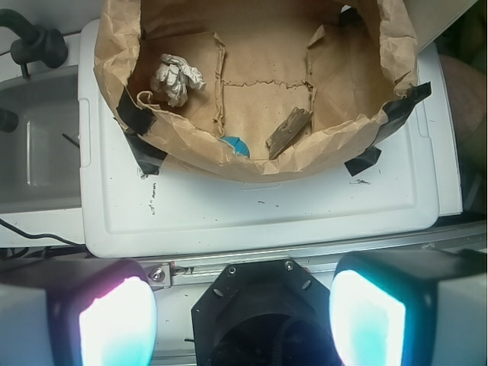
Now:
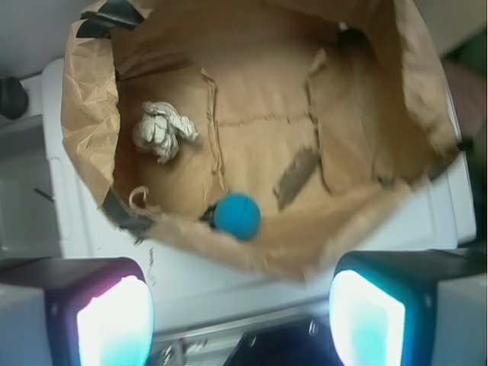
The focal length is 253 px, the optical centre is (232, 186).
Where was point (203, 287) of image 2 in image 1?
[195, 222]
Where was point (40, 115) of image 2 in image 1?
[76, 65]
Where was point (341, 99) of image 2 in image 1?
[337, 71]
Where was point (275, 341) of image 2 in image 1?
[252, 276]
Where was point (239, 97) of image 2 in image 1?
[245, 62]
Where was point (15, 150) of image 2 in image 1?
[50, 95]
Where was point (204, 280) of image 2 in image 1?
[196, 216]
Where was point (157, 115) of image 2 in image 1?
[171, 64]
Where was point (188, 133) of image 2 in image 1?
[196, 81]
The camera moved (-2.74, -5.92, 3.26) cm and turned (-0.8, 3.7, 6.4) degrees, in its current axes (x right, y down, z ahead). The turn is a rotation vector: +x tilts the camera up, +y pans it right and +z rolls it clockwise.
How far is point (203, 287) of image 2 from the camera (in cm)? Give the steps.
In image 1: (195, 222)
Lens distortion: small
Without the rotation = (195, 222) rotated by (0.8, -3.7, -6.4) degrees = (182, 224)
Parallax in y = 224 - 287 = -63 px
Pixels from centre = 224 - 186 = 38 px
Depth = (focal length * move down - pixels from centre * move ahead) / parallax = (253 * (-5.92) - 38 * 3.26) / (-63) = (-1497.76 - 123.88) / (-63) = -1621.64 / (-63) = 25.7 cm
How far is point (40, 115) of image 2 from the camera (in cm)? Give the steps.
In image 1: (76, 65)
Lens distortion: too large to triangulate
Depth by eye ~ 26.9 cm
